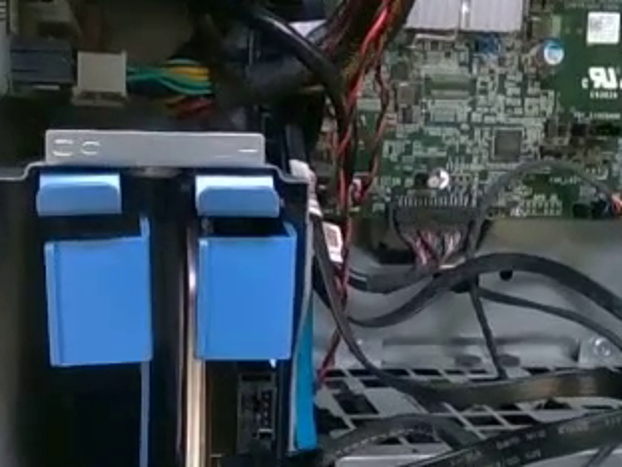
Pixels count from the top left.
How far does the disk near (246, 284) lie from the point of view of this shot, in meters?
Roughly 0.164 meters from the viewpoint.

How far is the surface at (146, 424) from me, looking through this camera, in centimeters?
Close to 19.1 centimeters.

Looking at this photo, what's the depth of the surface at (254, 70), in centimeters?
That's 24.0 centimeters.

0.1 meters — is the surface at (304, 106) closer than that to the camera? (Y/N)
N.

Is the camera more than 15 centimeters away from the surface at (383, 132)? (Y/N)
Y.

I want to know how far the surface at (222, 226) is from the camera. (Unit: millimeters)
Close to 166 millimeters.

